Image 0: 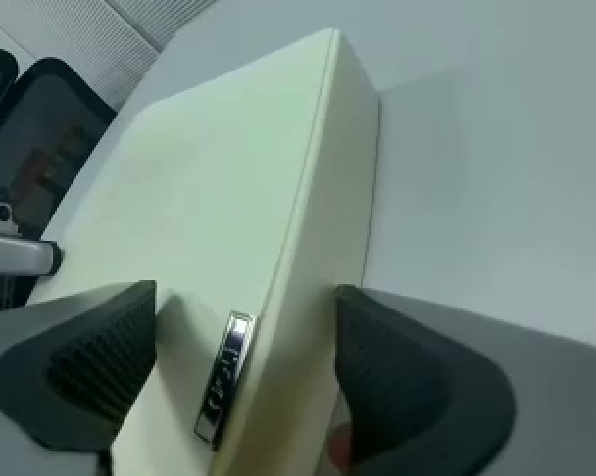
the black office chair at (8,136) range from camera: 47.1 centimeters
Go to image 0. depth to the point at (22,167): 50.6 centimeters
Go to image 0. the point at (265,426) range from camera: 8.6 centimeters
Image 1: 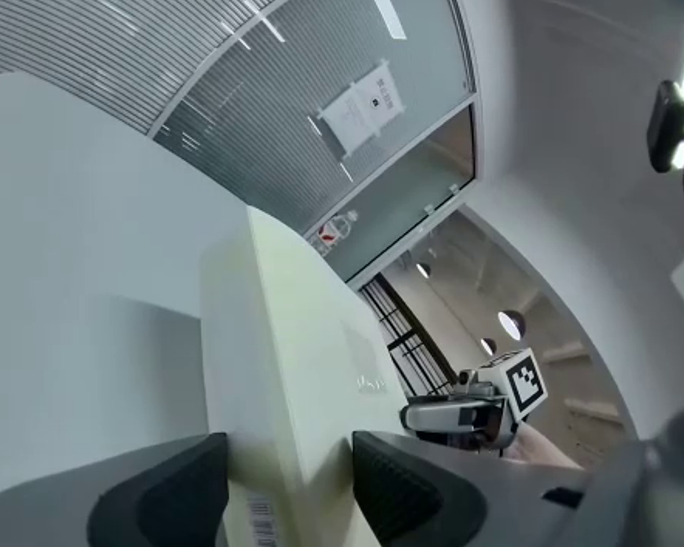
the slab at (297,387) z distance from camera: 8.7 centimeters
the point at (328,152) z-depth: 128.5 centimeters
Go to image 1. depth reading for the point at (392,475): 5.8 centimeters
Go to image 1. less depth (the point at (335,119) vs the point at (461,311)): The point at (335,119)
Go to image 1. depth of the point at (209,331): 9.5 centimeters
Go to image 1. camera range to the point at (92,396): 6.9 centimeters
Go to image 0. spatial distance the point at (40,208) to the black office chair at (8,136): 19.4 centimeters
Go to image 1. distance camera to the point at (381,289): 270.4 centimeters
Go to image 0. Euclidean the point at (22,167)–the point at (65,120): 16.0 centimeters
